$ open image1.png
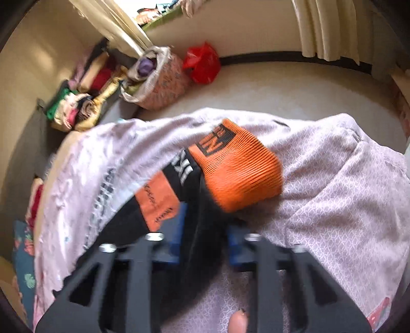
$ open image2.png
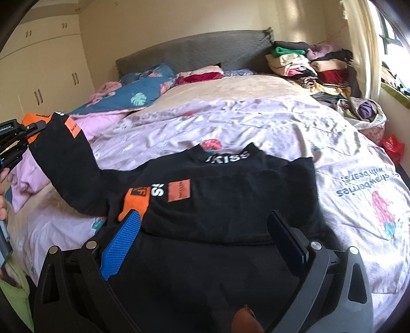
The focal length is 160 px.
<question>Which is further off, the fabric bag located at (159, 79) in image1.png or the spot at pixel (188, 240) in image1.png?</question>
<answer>When the fabric bag located at (159, 79) in image1.png and the spot at pixel (188, 240) in image1.png are compared by camera distance, the farther is the fabric bag located at (159, 79) in image1.png.</answer>
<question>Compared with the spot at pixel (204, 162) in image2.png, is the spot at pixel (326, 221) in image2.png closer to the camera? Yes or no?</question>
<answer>Yes</answer>
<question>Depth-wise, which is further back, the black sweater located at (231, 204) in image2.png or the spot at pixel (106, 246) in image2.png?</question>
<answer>As for the black sweater located at (231, 204) in image2.png and the spot at pixel (106, 246) in image2.png, the farther away is the black sweater located at (231, 204) in image2.png.</answer>
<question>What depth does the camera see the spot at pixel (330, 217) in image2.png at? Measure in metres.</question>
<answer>The camera is separated from the spot at pixel (330, 217) in image2.png by 0.179 m.</answer>
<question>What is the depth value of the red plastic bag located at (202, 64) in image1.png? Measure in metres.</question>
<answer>The photo places the red plastic bag located at (202, 64) in image1.png at a depth of 0.990 m.</answer>
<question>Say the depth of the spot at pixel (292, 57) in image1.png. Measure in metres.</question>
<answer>From where the picture was taken, the spot at pixel (292, 57) in image1.png is about 0.820 m away.</answer>
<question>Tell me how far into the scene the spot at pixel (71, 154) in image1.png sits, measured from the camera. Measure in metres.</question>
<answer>Looking through the camera, the spot at pixel (71, 154) in image1.png is about 0.429 m away.</answer>
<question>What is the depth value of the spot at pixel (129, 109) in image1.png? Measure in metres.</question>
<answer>The spot at pixel (129, 109) in image1.png has a depth from the camera of 1.253 m.</answer>
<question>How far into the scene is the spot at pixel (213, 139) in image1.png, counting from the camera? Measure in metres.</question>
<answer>In camera coordinates, the spot at pixel (213, 139) in image1.png has a depth of 0.128 m.</answer>
